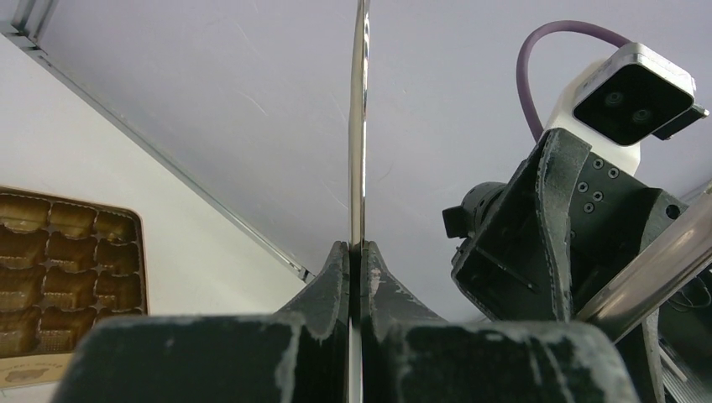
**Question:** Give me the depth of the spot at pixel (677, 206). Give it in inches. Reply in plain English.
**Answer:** The spot at pixel (677, 206) appears at a camera distance of 7.5 in.

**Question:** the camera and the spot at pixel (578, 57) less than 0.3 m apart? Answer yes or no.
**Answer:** No.

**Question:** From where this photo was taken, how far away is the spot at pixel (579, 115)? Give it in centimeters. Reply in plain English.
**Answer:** The estimated depth of the spot at pixel (579, 115) from the camera is 21.6 cm.

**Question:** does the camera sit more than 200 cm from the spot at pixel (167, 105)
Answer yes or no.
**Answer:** No.

